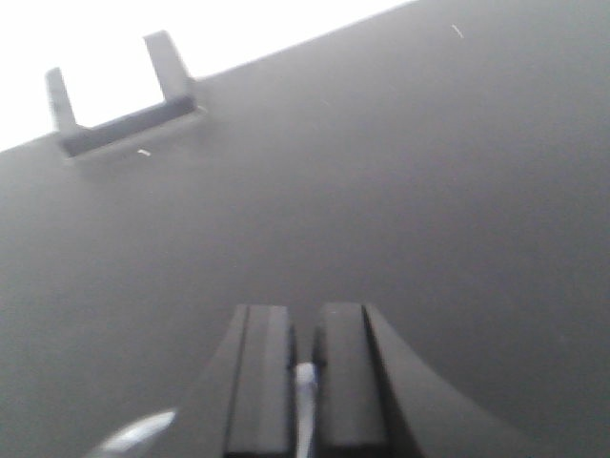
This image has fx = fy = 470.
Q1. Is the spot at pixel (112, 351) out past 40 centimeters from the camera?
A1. Nope

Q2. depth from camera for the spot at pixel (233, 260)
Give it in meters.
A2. 0.328 meters

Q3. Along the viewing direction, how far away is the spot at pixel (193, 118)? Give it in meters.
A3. 0.502 meters

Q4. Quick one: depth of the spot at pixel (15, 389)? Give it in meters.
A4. 0.293 meters

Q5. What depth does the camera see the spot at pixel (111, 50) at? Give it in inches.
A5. 20.3 inches

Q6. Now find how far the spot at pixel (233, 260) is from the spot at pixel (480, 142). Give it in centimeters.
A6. 20.1 centimeters

